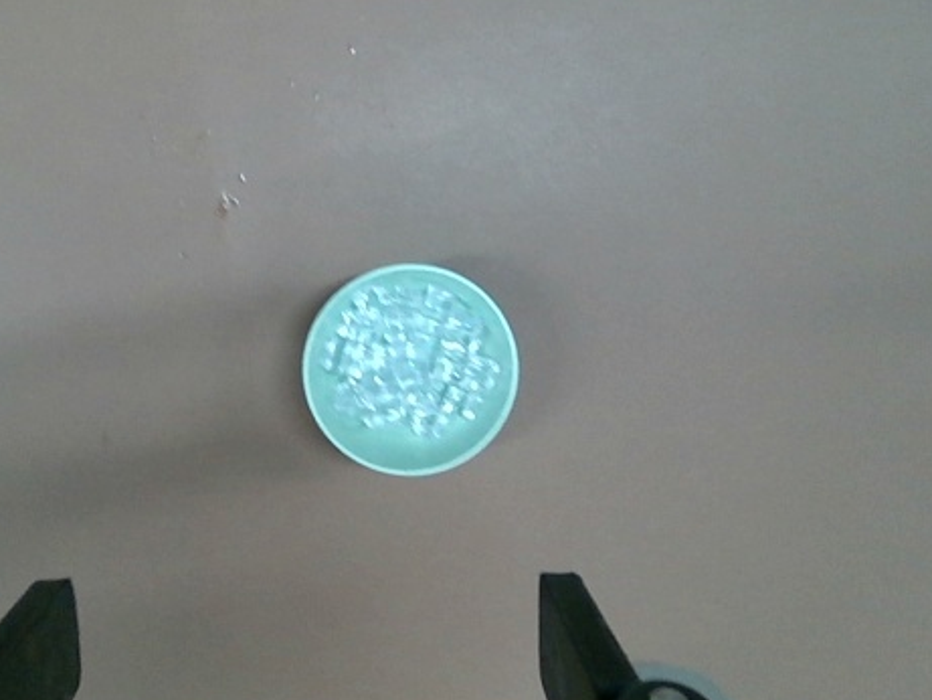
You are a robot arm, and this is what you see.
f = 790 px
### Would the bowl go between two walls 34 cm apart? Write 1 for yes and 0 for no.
1

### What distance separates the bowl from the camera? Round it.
51 cm or so.

